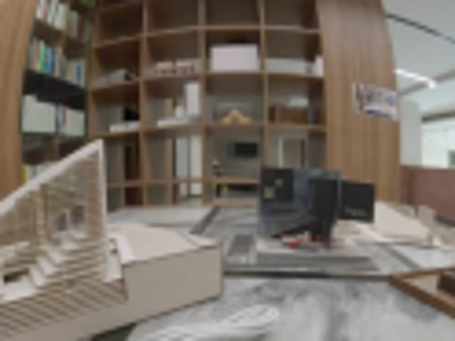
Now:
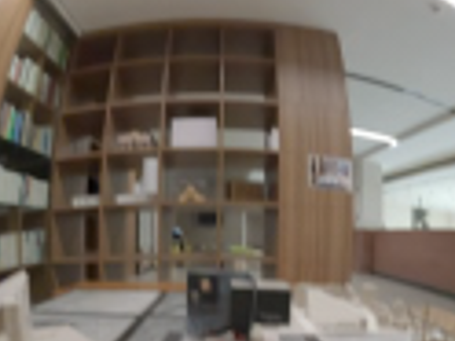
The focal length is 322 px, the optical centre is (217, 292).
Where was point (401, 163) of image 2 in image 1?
[439, 105]
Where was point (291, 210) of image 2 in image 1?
[339, 136]
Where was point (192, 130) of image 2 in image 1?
[233, 56]
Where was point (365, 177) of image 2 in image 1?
[403, 115]
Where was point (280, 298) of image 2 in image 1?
[365, 192]
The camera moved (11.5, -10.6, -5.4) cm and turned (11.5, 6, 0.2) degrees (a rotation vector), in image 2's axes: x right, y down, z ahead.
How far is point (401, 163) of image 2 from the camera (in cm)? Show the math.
In image 1: (439, 105)
Lens distortion: too large to triangulate
Depth ~ 631.2 cm
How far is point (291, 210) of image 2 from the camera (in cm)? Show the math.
In image 1: (339, 136)
Lens distortion: too large to triangulate
Depth ~ 277.7 cm
